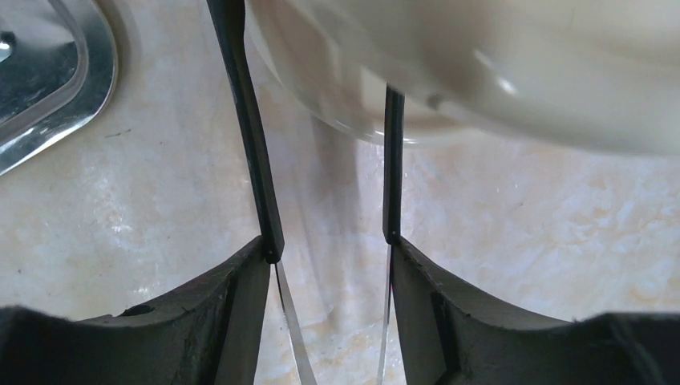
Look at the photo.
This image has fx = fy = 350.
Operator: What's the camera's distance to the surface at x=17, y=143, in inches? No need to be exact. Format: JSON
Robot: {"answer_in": 6}
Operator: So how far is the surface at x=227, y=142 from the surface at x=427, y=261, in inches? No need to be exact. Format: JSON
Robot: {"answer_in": 4}
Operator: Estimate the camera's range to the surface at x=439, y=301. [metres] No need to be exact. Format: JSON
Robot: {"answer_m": 0.08}
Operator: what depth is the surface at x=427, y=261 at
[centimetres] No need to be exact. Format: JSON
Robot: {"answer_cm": 11}
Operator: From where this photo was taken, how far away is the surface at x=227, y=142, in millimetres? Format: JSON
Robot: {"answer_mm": 172}
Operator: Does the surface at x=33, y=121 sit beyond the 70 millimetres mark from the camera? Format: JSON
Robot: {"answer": true}
